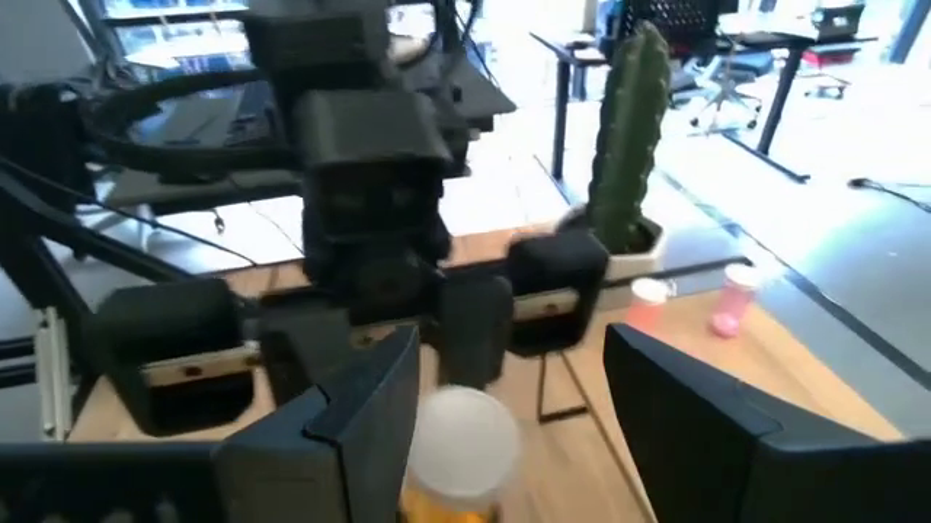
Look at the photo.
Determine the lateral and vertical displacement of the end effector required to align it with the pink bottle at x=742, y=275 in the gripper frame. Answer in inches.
Right 8.0 inches / down 3.4 inches
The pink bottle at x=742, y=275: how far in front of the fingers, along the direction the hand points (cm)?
25.3 centimetres
